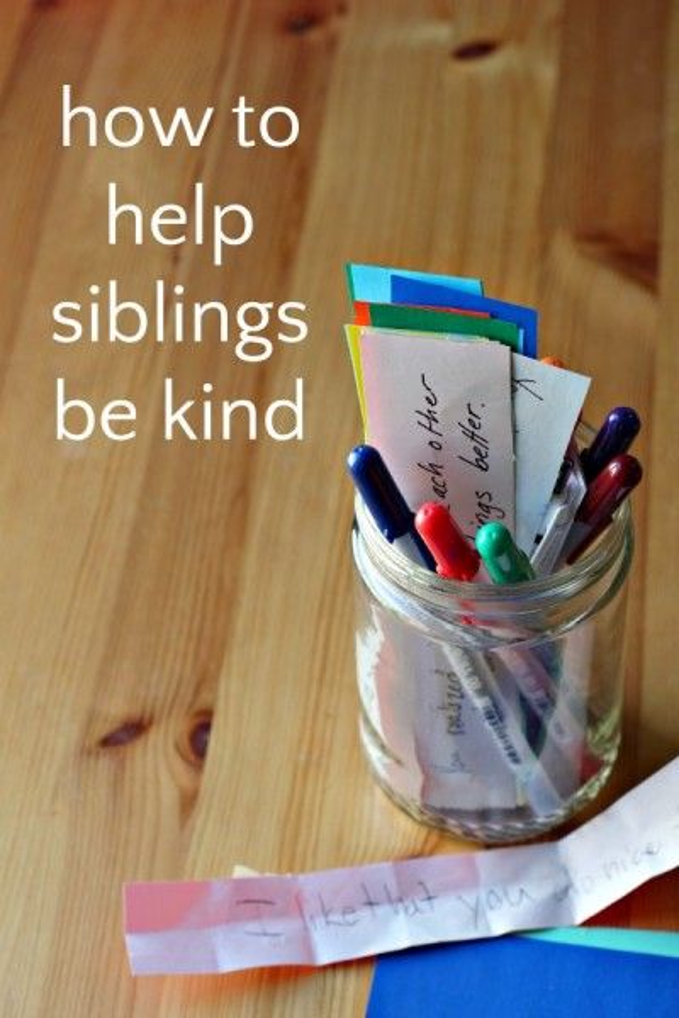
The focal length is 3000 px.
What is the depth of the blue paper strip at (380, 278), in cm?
81.5
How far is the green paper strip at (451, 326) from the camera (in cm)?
81.1
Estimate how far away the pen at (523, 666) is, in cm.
85.2
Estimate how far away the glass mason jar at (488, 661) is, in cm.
87.0
